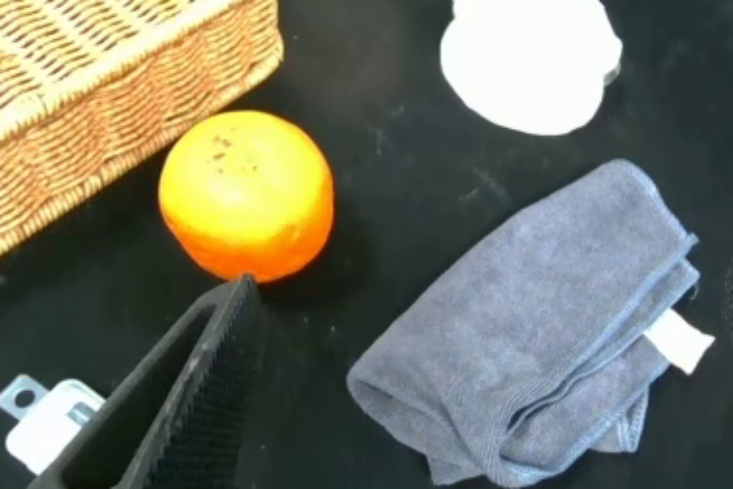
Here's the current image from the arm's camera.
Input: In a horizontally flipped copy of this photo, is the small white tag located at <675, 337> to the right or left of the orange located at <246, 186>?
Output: left
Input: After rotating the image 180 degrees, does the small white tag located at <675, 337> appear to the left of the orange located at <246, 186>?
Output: yes
